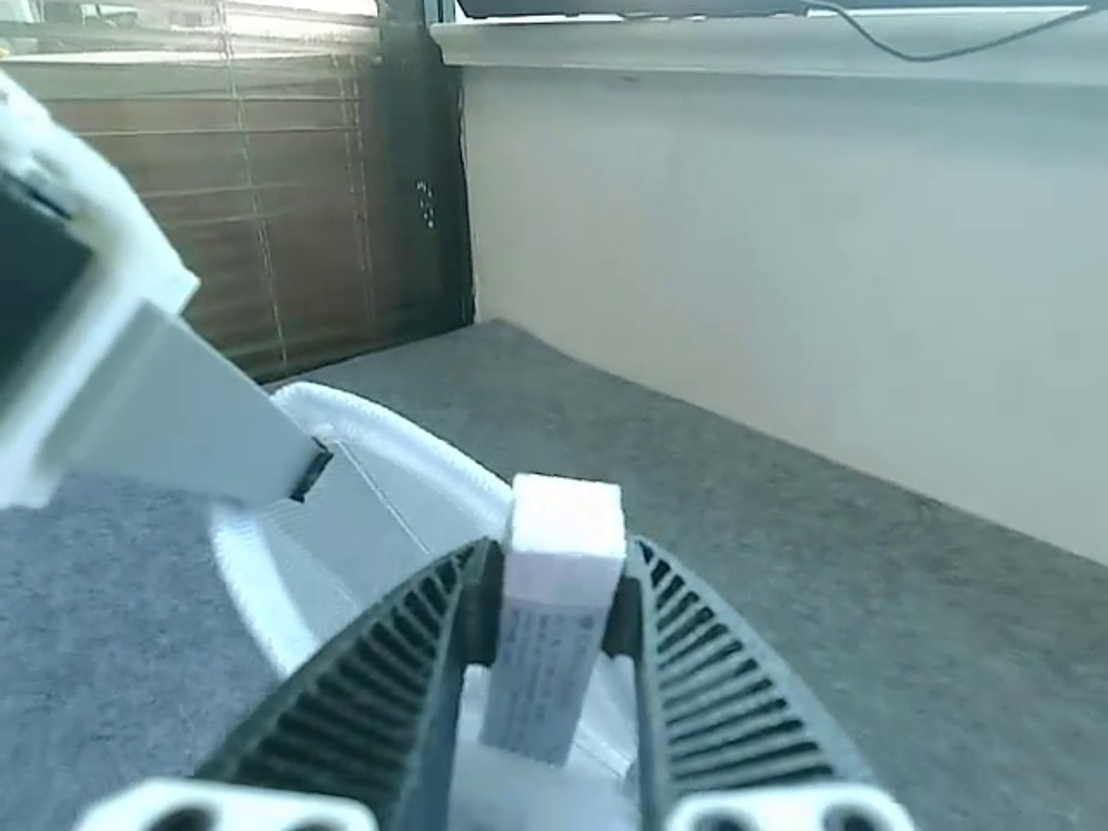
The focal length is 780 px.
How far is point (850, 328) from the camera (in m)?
0.540
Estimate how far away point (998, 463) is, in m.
0.493
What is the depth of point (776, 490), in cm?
50.8
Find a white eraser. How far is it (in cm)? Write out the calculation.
Pixel: (563, 521)
Edge pixels: (500, 613), (605, 626)
Span in pixels = sqrt((605 - 500)^2 + (626 - 613)^2) = 106 px
Actual span ≈ 1.7 cm
Distance from the camera = focal length * actual span / span in pixels = 780 * 1.7 / 106 = 12.5 cm
